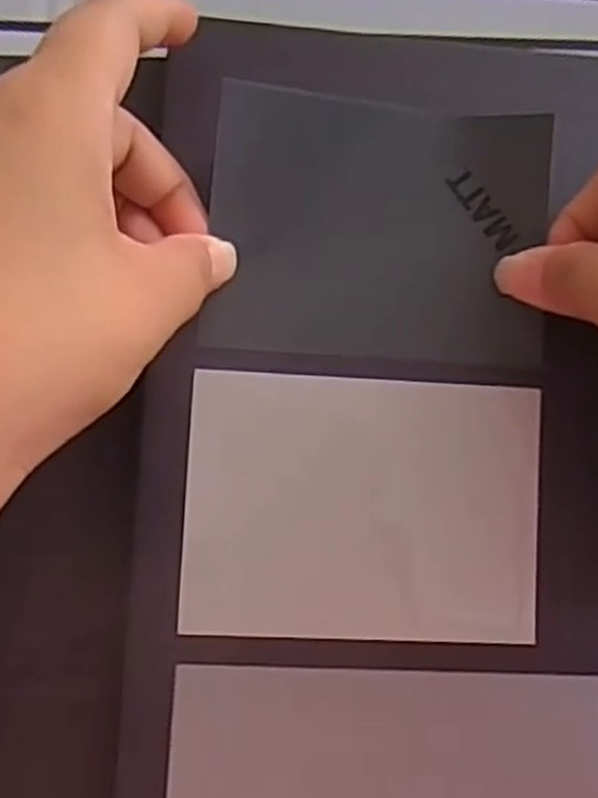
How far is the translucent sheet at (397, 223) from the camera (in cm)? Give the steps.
Endpoints: (210, 205), (543, 234)
Actual size ≈ 10.5 cm
Size in the image = √((543 − 210)² + (234 − 205)²) = 334 px
Focal length ≈ 820 px
Depth = focal length × actual size ÷ size in the image = 820 × 10.5 ÷ 334 = 25.8 cm
